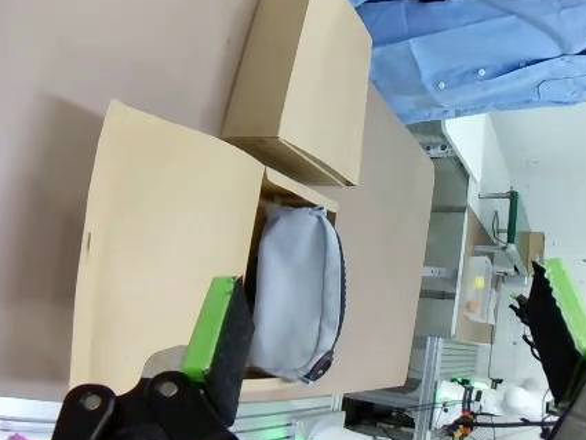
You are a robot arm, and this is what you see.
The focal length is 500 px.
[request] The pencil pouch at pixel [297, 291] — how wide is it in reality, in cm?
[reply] 10.6 centimeters.
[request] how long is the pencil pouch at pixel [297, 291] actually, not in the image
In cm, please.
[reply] 21.3 centimeters.
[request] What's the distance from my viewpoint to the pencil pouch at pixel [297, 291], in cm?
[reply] 58.0 centimeters.
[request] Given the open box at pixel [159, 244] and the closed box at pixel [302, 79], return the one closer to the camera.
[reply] The open box.
